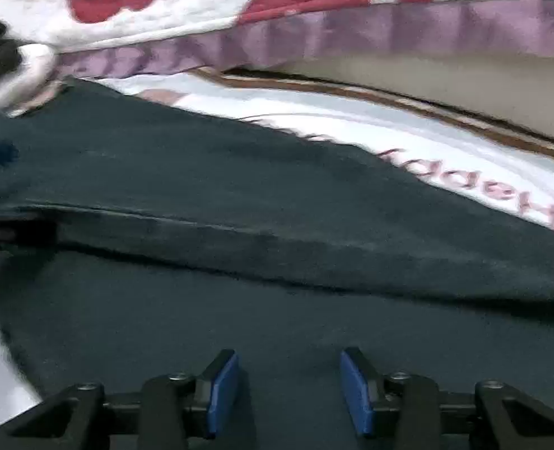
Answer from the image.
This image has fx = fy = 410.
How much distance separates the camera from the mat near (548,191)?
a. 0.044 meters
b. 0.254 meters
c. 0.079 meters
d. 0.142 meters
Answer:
b
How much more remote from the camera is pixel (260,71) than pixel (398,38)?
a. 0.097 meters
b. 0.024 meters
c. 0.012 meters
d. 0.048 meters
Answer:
a
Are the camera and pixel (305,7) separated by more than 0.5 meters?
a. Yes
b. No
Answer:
b
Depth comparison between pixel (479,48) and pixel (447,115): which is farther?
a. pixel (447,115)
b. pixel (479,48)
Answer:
a
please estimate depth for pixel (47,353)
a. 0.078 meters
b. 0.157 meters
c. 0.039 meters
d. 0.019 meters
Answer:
b
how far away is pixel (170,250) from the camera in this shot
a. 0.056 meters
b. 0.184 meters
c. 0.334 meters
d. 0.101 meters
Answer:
b
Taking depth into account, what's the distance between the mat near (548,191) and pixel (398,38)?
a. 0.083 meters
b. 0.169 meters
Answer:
b
